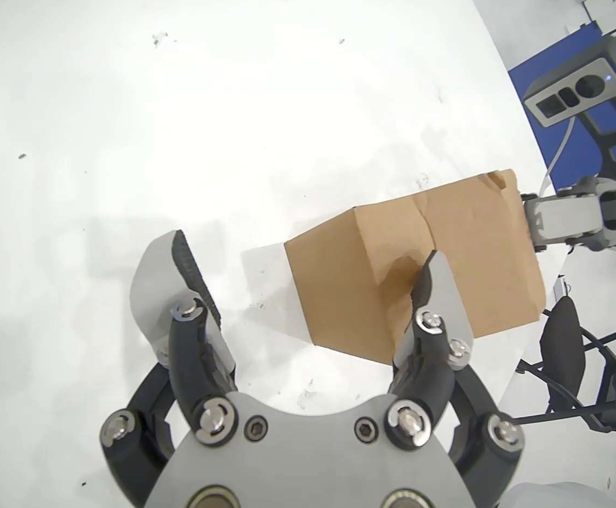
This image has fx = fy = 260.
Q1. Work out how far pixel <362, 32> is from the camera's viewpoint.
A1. 26.7 centimetres

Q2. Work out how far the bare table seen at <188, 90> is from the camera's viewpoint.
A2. 16.8 centimetres

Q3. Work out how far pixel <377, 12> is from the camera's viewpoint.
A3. 28.5 centimetres

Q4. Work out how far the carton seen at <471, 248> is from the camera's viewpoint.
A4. 13.1 centimetres

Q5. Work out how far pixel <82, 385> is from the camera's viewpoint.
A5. 12.4 centimetres

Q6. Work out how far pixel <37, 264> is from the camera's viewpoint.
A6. 12.1 centimetres

